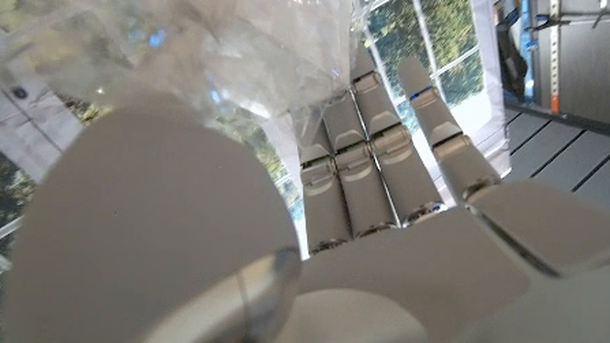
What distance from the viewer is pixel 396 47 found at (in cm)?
63.6

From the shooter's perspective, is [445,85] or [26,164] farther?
[445,85]

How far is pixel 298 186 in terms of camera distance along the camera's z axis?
676 mm

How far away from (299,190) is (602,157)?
1.78 m

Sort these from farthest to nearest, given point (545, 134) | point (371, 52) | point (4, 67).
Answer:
point (545, 134) → point (371, 52) → point (4, 67)

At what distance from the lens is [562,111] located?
5.485ft

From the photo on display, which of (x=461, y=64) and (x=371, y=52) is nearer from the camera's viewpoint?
(x=371, y=52)

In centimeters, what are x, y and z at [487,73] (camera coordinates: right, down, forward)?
(47.1, -23.2, 72.4)

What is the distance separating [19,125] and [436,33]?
0.76 metres

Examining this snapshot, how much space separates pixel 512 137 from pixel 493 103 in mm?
1351

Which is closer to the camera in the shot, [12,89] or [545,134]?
[12,89]

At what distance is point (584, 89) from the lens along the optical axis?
1492mm

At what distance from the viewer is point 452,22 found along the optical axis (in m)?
0.65

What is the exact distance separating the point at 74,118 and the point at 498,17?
6.489ft

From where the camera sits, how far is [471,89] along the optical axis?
28.75 inches

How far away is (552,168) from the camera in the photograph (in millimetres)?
1569

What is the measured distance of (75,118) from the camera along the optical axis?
503 millimetres

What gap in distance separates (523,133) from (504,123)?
130.2 cm

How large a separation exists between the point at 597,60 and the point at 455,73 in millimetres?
1316

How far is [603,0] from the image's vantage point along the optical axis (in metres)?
1.21

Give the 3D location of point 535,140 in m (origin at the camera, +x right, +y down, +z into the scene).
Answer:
(1.422, -0.177, 1.727)

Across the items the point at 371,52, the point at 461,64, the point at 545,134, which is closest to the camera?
the point at 371,52

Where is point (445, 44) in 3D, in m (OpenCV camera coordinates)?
(0.329, -0.272, 0.664)
